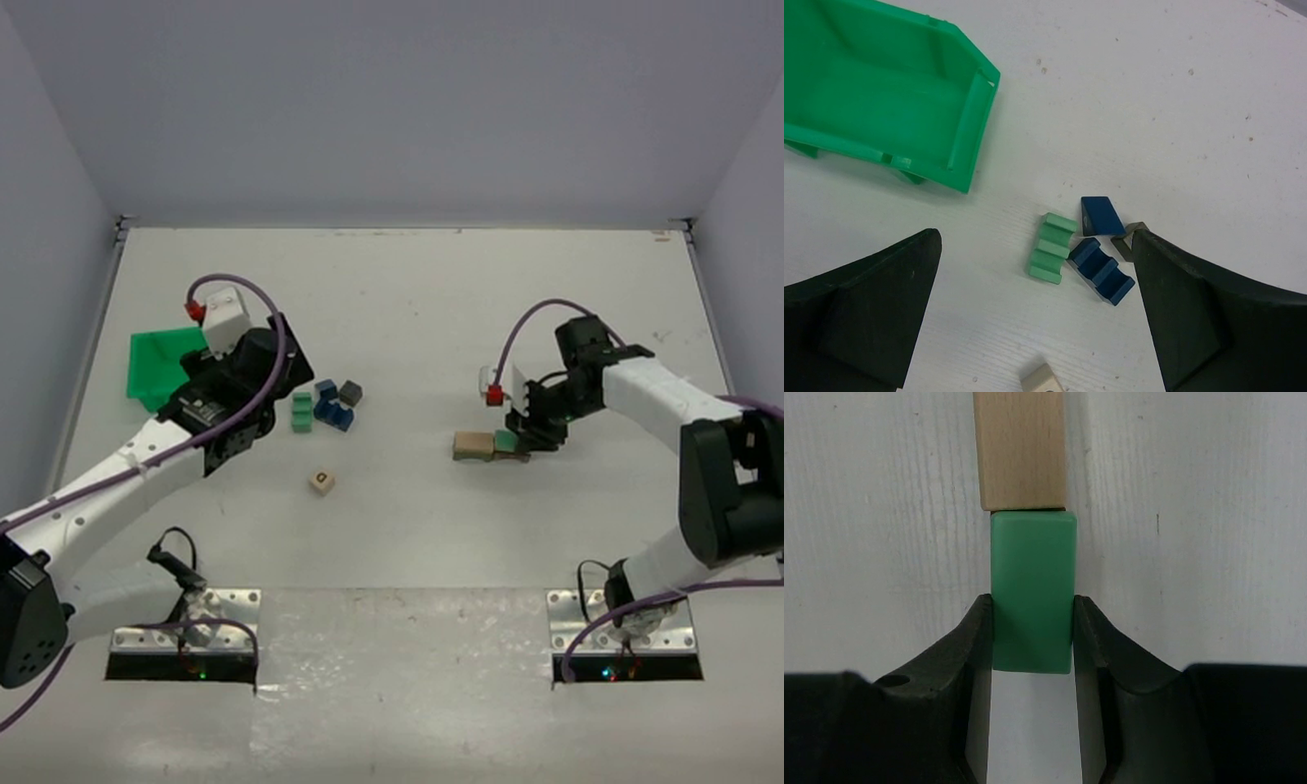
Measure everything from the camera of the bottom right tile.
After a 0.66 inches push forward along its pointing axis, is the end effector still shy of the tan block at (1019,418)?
yes

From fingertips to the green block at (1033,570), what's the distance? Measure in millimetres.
Right now, the green block at (1033,570) is 14 millimetres from the gripper tips.

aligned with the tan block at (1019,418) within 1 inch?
no

